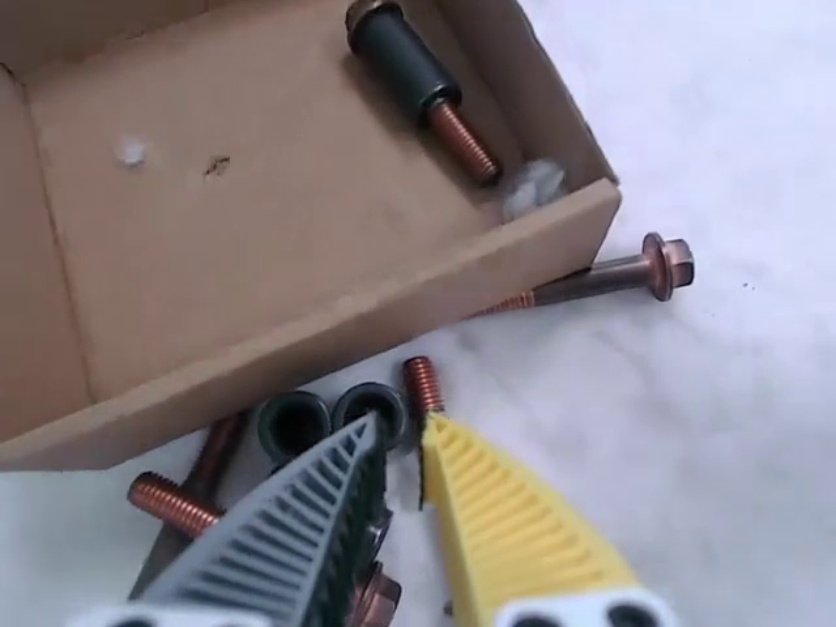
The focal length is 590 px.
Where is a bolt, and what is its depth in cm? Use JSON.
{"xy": [382, 38], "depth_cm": 18.6}
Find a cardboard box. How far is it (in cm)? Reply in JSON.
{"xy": [178, 288], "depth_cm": 18.0}
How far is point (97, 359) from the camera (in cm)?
17.4
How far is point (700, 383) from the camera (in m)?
0.183
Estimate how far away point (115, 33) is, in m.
0.198
